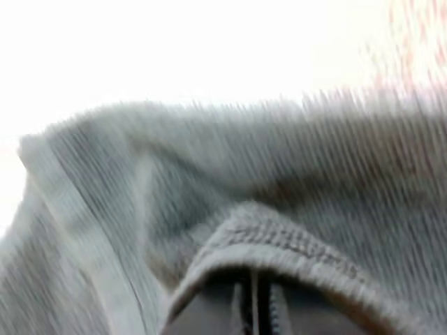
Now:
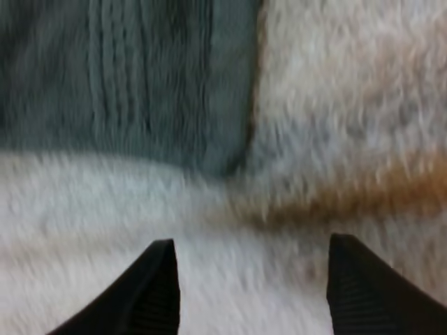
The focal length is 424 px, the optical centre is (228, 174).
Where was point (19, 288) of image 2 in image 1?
out of view
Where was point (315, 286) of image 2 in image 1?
out of view
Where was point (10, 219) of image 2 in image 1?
out of view
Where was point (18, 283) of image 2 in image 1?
out of view
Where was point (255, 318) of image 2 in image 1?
out of view
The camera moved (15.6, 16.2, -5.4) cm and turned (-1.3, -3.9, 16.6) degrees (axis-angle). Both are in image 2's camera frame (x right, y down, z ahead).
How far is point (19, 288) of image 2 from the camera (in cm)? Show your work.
Same point in image 1: out of view, so can't triangulate
Depth by eye ≈ 23.0 cm
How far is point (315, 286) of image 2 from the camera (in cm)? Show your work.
Same point in image 1: out of view, so can't triangulate
Depth by eye ≈ 14.8 cm
